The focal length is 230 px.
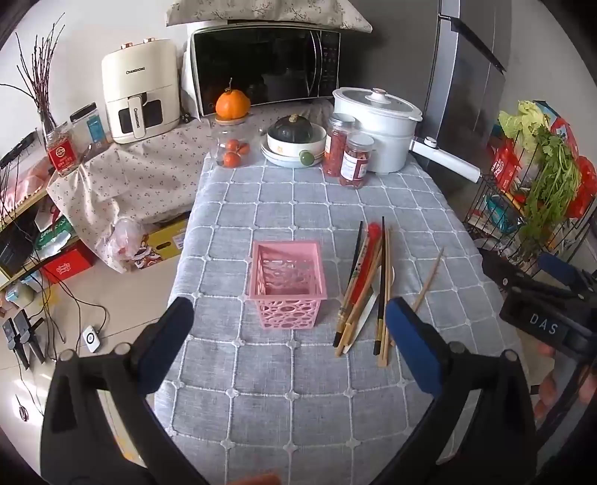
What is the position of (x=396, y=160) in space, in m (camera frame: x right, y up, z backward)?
(0.269, 0.186, -0.509)

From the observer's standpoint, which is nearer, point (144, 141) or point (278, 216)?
point (278, 216)

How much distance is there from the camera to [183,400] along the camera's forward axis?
206 mm

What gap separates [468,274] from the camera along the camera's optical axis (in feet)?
1.09

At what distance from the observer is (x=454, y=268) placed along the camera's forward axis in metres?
0.35

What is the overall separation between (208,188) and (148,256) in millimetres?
391

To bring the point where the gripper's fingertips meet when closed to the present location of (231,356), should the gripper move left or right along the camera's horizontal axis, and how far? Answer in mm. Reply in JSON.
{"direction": "left", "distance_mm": 72}

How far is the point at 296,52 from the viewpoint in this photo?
1.648 feet

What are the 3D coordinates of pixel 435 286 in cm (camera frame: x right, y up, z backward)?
(25.0, -8.8, -32.4)

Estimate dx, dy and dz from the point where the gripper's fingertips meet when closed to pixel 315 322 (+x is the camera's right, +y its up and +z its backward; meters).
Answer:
(0.037, -0.084, -0.164)

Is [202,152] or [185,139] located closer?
[185,139]

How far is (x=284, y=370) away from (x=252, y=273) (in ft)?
0.43

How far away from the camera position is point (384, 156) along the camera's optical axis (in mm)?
489

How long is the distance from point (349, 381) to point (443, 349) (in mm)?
221

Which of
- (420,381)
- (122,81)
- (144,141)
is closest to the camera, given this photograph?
(420,381)

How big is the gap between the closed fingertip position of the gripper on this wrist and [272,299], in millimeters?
94

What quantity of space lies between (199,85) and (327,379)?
65.3 cm

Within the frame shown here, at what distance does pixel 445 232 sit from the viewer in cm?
40.8

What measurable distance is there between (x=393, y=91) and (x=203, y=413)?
955 mm

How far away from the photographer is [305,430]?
192 millimetres

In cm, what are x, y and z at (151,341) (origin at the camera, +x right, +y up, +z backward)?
(-5.1, -4.0, -6.8)

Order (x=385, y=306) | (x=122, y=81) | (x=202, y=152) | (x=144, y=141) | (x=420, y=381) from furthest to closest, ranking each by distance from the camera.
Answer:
(x=202, y=152)
(x=144, y=141)
(x=122, y=81)
(x=385, y=306)
(x=420, y=381)

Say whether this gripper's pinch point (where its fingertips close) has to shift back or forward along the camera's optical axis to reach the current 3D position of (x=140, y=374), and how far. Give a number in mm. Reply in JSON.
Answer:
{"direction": "back", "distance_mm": 75}

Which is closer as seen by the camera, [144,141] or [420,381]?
[420,381]

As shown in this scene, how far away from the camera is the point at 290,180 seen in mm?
510

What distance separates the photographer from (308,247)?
266mm

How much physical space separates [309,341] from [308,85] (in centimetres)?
68.5
